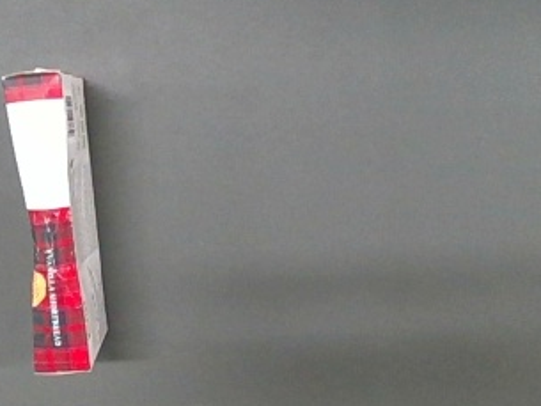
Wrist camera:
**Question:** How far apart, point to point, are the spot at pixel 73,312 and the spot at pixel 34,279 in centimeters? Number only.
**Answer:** 4.3

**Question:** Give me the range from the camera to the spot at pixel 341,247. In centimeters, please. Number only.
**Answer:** 54.8

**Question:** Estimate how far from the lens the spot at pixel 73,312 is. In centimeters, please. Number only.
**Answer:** 47.8

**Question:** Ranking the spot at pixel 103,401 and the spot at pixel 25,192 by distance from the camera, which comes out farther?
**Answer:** spot at pixel 103,401

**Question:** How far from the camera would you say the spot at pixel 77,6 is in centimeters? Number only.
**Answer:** 49.4

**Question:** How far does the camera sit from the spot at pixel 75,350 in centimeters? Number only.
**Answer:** 48.7

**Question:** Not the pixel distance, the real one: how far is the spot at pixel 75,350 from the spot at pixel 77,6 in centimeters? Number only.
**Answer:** 25.2

